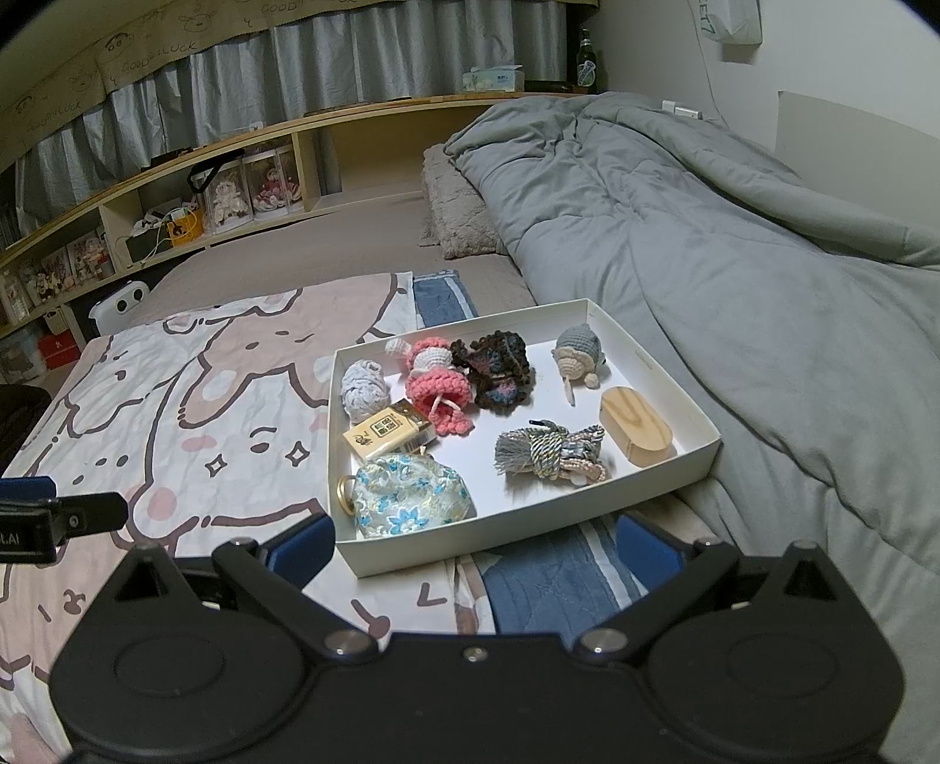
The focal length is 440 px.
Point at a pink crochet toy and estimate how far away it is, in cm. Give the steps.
Position in the image: (439, 391)
Edges: (407, 396), (460, 372)
Apparent size = sqrt((460 - 407)^2 + (396 - 372)^2) = 58 px
Actual size ≈ 5.7 cm
Depth = focal length * actual size / apparent size = 440 * 5.7 / 58 = 43.2 cm
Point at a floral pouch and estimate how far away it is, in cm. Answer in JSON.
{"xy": [399, 492], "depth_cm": 33.7}
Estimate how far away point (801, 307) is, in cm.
32.1
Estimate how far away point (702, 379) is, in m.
0.361
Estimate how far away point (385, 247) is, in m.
0.920
